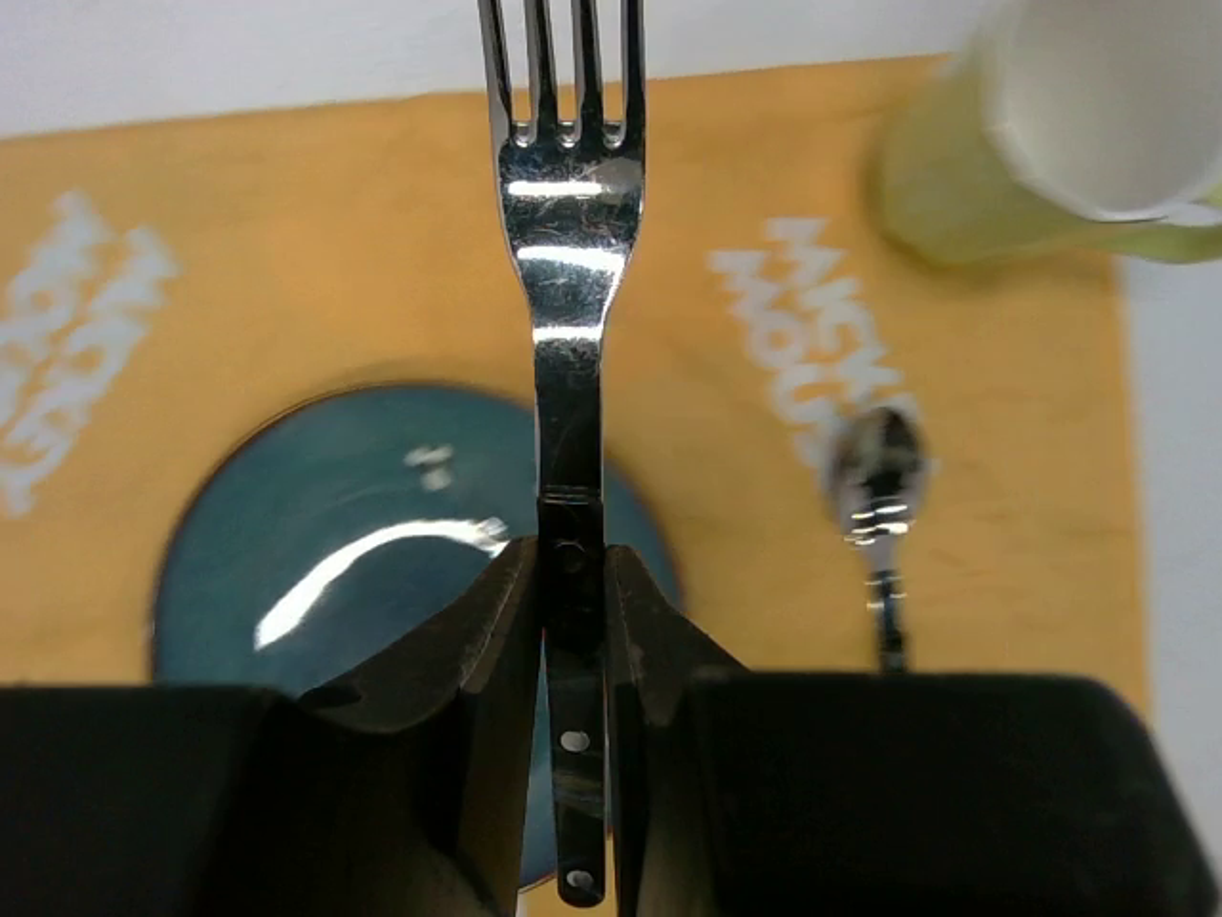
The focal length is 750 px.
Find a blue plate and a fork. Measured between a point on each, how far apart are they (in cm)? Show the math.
Blue plate: pixel (375, 495), depth: about 30.2 cm
Fork: pixel (569, 176), depth: about 11.2 cm
Offset in the image plane: about 10.3 cm
Depth offset = 30.2 - 11.2 = 19.0 cm
Straight-line distance = sqrt(offset in the image plane^2 + depth offset^2) = sqrt(10.3^2 + 19.0^2) = 21.6 cm
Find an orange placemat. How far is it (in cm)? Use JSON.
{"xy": [210, 276], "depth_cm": 30.3}
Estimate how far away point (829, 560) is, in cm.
32.3
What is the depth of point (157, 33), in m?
0.30
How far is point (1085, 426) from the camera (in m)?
0.32
